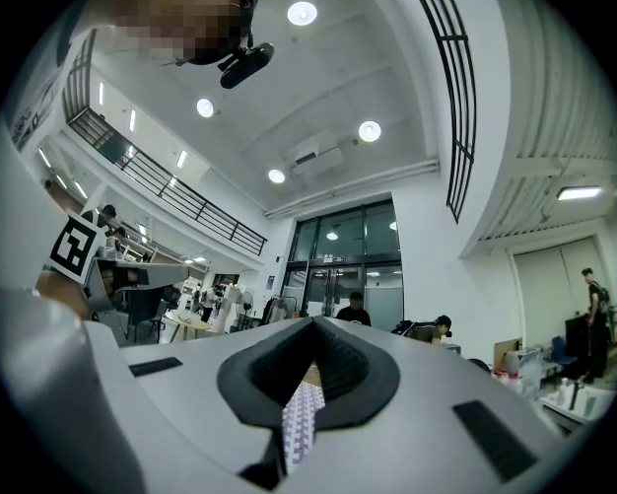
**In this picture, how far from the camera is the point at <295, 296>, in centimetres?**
~398.1 cm

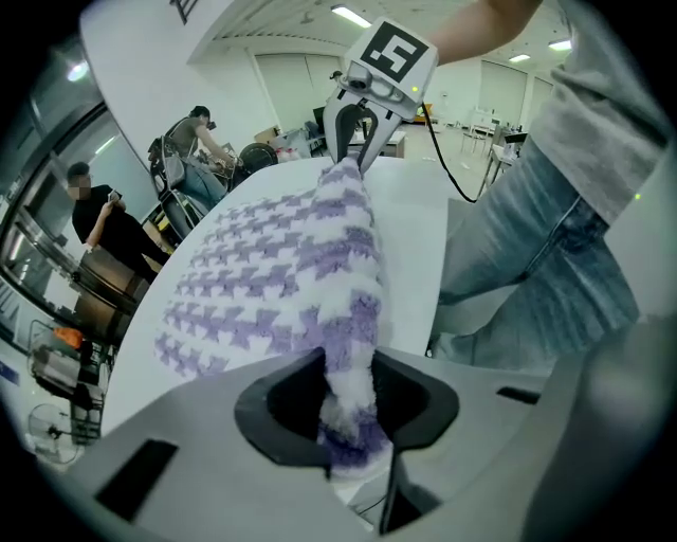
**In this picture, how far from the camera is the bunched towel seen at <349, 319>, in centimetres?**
~10.5 cm

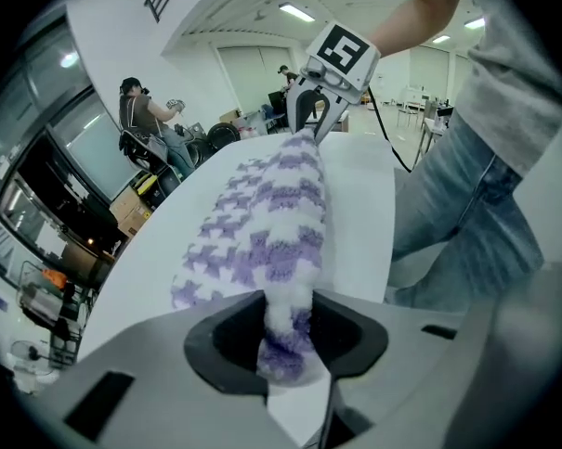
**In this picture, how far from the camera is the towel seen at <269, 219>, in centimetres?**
~12.0 cm

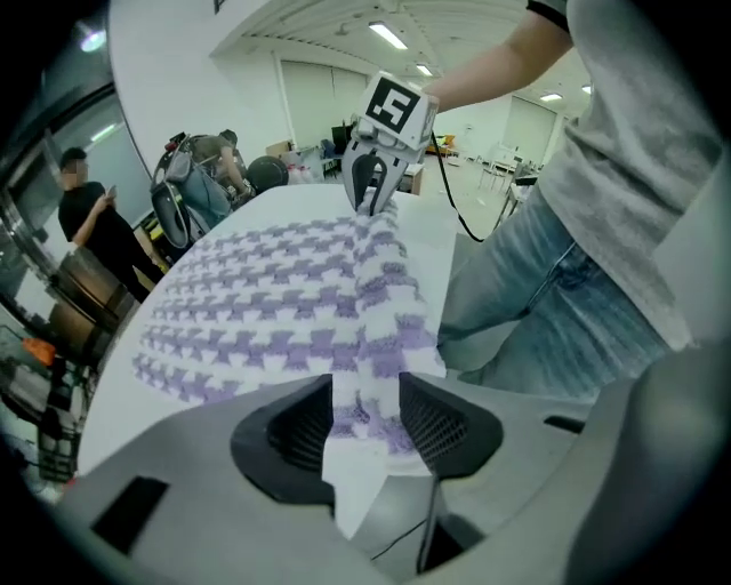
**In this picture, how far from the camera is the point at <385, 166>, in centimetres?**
~21.8 cm

